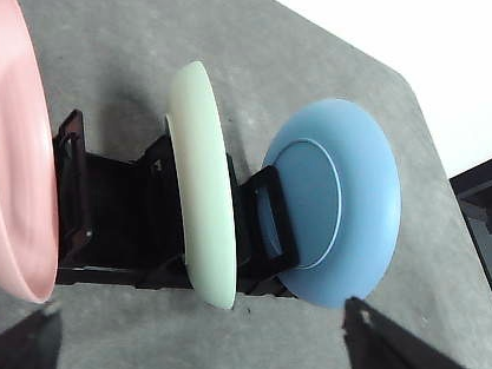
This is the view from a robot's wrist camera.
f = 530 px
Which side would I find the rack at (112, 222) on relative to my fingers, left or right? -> left
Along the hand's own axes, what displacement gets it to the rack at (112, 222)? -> 0.080 m to the left, then 0.119 m down, then 0.319 m forward
